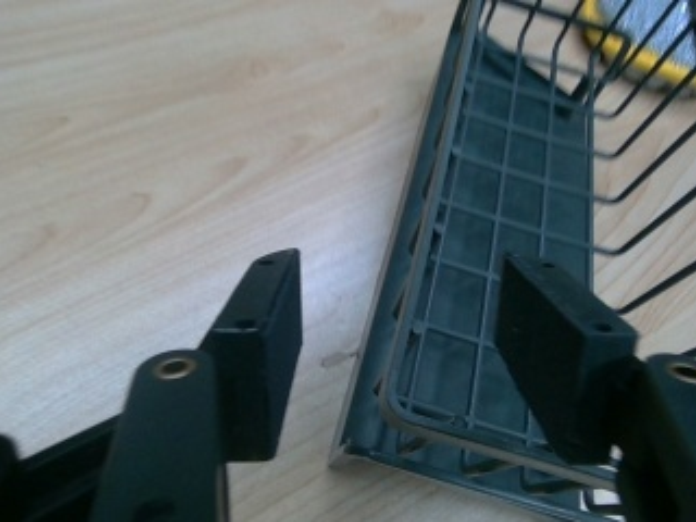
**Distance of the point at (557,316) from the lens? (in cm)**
7.9 cm or so.

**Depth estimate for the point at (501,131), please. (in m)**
Looks like 0.266 m.

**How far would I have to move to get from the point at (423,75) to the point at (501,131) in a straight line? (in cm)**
Roughly 6.5 cm in a straight line.

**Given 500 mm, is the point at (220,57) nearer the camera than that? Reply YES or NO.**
YES.

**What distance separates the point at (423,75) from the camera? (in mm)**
Its depth is about 294 mm.

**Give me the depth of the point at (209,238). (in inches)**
Looks like 8.7 in.

